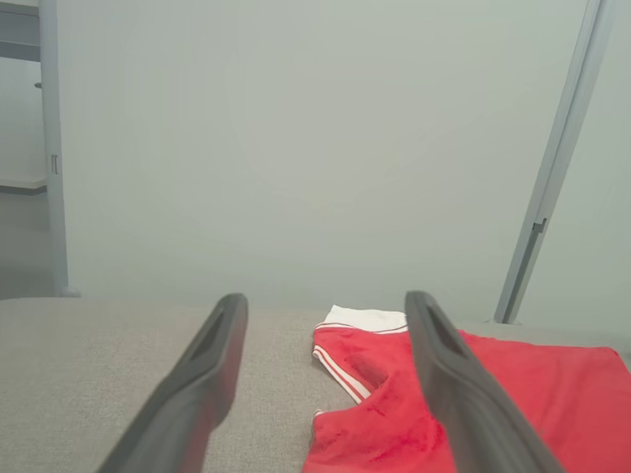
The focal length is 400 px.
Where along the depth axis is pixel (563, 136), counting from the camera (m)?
0.855
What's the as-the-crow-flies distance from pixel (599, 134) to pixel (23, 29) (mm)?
1161
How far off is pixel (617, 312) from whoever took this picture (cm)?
99.9
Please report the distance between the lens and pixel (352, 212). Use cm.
84.9
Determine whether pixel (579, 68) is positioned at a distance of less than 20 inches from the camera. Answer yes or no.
no
